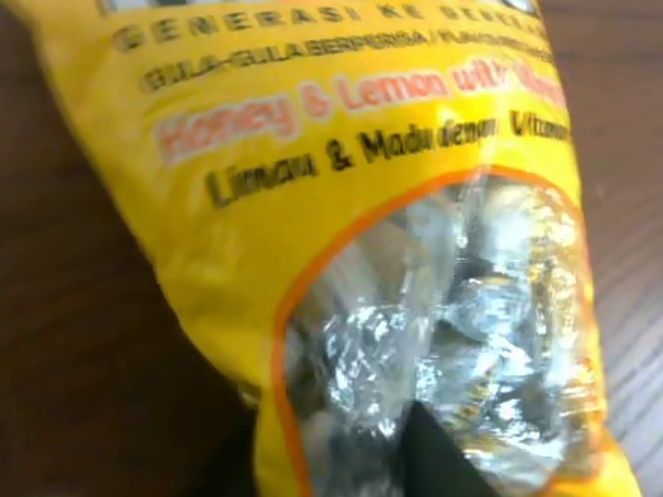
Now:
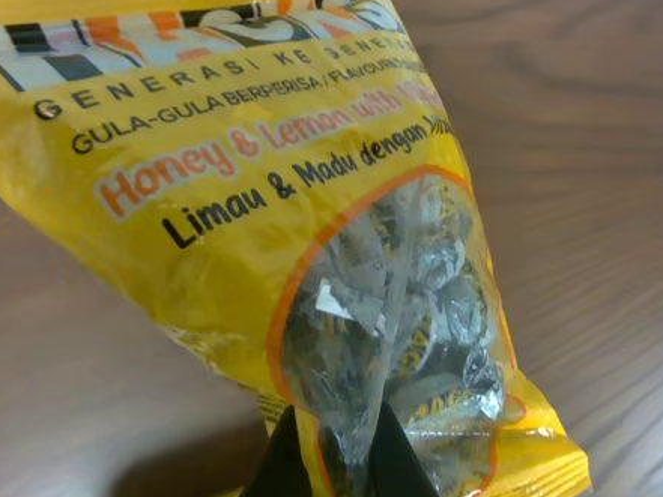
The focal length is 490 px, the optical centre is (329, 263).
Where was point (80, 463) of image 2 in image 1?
out of view
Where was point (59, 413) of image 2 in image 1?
out of view
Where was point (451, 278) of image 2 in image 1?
moved
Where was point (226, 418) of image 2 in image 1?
out of view
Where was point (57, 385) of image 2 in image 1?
out of view
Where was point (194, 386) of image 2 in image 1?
out of view
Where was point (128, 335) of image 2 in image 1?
out of view
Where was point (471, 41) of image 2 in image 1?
out of view
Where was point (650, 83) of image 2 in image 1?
out of view
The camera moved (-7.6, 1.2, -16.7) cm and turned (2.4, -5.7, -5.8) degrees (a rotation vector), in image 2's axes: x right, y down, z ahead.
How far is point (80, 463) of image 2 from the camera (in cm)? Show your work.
In image 1: out of view, so can't triangulate
Depth ≈ 21.3 cm
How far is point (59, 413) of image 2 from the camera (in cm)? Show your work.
In image 1: out of view, so can't triangulate
Depth ≈ 21.2 cm
